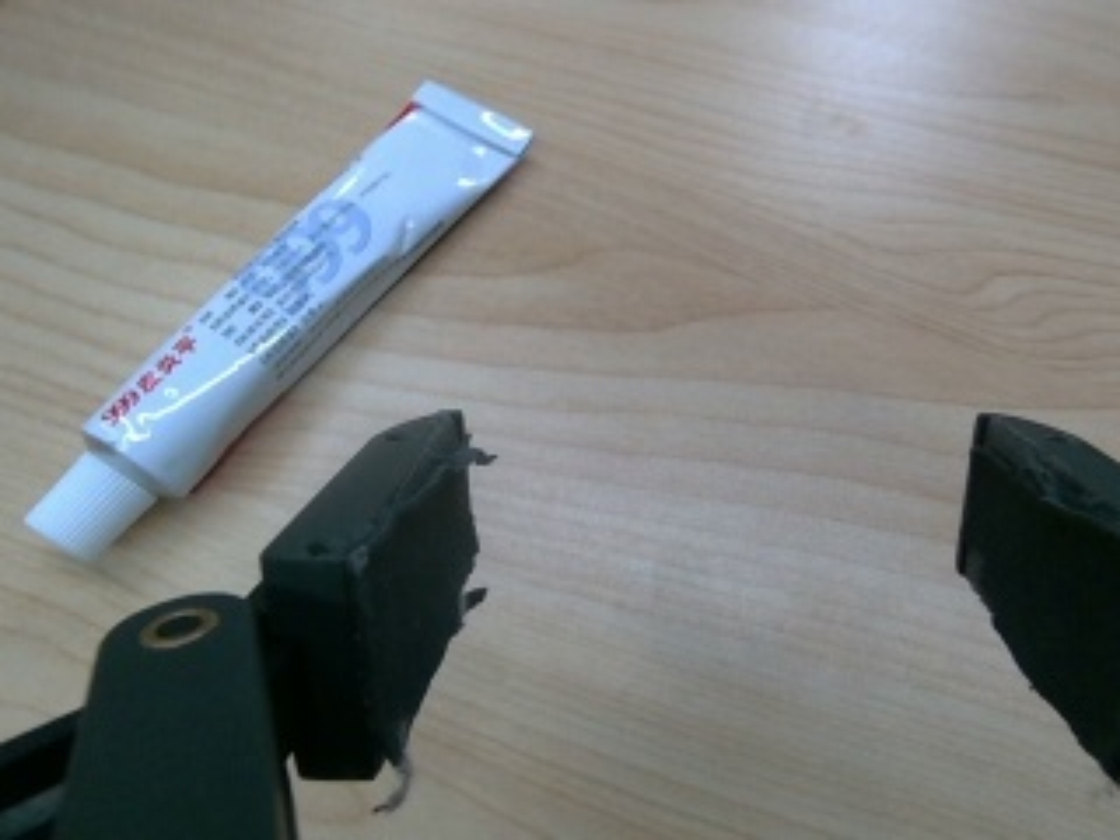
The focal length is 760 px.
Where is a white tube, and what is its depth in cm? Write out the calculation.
Pixel: (330, 264)
Endpoints: (52, 540), (482, 110)
Span in the image = √((482 − 52)² + (540 − 110)²) = 608 px
Physical span ≈ 13.3 cm
Depth = focal length × physical span / span in the image = 760 × 13.3 / 608 = 16.6 cm
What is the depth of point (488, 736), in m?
0.141
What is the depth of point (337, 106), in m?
0.199
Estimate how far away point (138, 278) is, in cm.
17.5
